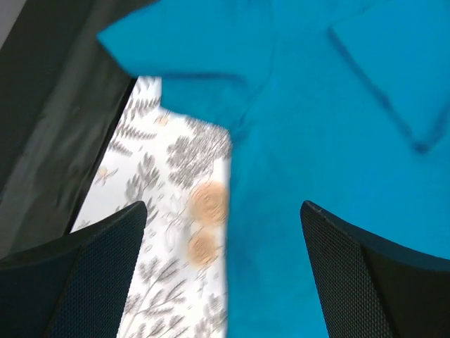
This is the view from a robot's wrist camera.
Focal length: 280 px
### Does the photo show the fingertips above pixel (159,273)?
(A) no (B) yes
(B)

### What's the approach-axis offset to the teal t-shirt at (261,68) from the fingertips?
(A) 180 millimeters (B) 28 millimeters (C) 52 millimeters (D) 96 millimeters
(A)

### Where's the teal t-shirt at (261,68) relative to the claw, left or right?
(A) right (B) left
(A)

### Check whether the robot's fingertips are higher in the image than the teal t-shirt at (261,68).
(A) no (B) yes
(A)

